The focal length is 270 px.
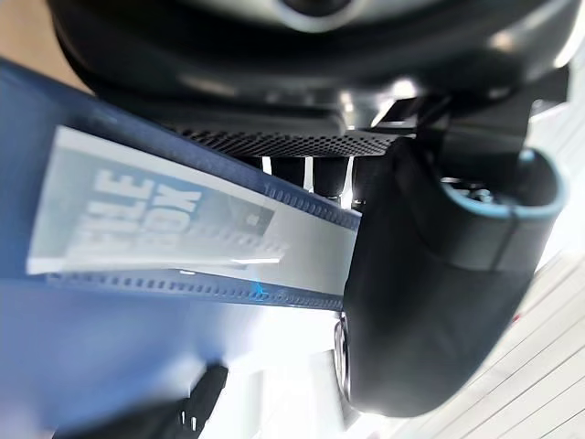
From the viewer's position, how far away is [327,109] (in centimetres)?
5.2

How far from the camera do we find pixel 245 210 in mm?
68

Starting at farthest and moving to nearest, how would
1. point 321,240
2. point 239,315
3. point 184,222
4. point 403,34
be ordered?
point 239,315 → point 321,240 → point 184,222 → point 403,34

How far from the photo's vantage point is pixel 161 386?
11.4 centimetres

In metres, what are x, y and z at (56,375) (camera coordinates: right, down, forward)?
(-0.079, 0.045, 0.085)

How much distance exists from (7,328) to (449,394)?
4.19 inches

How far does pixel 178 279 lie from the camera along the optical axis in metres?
0.066

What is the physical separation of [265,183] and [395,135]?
0.113 ft

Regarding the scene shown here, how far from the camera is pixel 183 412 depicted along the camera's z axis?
136 millimetres

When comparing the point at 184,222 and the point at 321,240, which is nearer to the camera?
the point at 184,222

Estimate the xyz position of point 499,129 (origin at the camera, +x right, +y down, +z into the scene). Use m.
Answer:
(0.032, -0.017, 0.045)

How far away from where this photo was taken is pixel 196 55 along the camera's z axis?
0.137 ft

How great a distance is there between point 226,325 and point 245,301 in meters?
0.040

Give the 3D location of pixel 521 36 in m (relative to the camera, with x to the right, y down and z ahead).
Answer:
(0.031, -0.028, 0.038)

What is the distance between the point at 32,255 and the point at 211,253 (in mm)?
33

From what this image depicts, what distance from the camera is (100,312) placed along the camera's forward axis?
7.5 centimetres

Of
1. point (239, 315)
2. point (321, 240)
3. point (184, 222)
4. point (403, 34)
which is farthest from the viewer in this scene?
point (239, 315)

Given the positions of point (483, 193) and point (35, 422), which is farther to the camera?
point (35, 422)

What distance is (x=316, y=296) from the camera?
0.091 m

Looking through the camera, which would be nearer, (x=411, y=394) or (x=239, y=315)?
(x=411, y=394)

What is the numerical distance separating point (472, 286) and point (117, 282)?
2.77 inches

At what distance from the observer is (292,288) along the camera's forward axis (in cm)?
8.6
